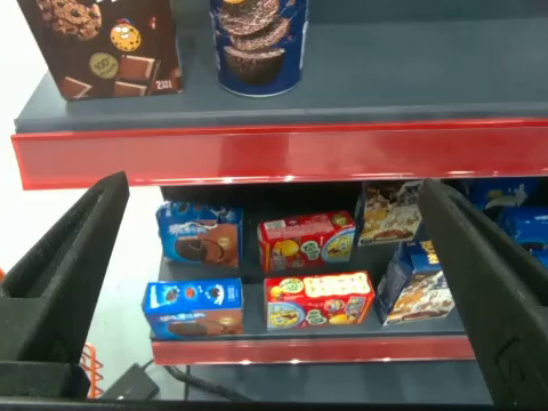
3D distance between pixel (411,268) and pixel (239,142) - 31.2 cm.
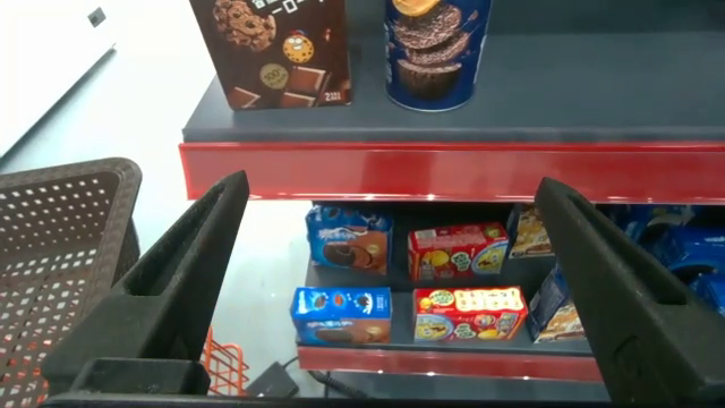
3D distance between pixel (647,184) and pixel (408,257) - 38.6 cm.
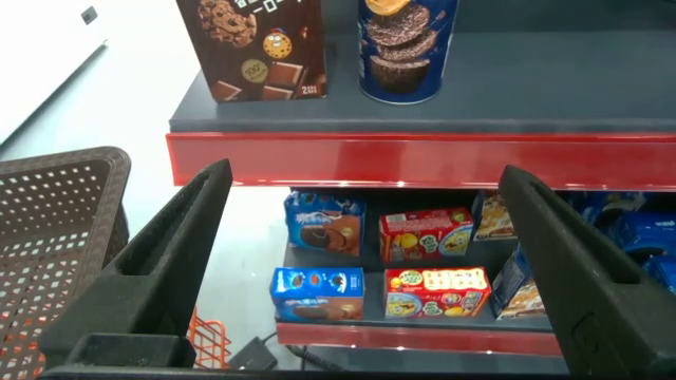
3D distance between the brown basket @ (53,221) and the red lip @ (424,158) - 35.2 cm.
